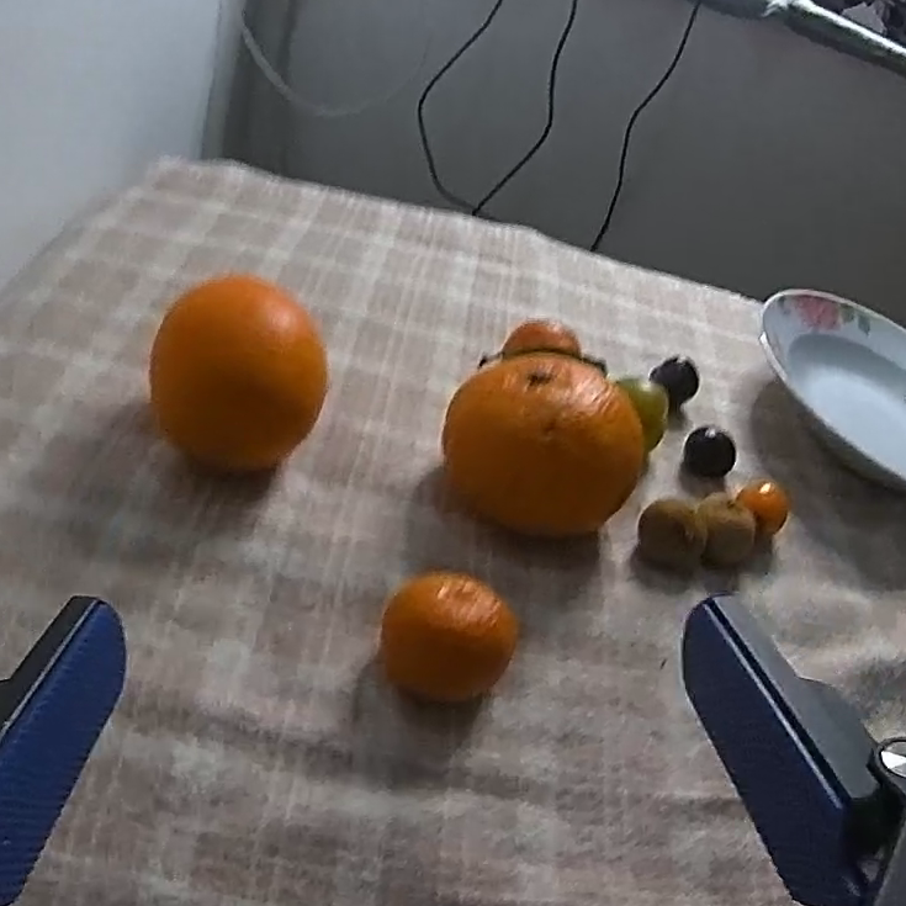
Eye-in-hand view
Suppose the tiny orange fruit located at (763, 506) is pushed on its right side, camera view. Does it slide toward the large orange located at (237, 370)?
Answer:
Yes
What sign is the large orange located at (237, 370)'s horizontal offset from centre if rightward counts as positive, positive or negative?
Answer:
Negative
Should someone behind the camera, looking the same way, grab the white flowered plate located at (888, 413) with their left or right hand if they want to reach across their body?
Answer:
Left
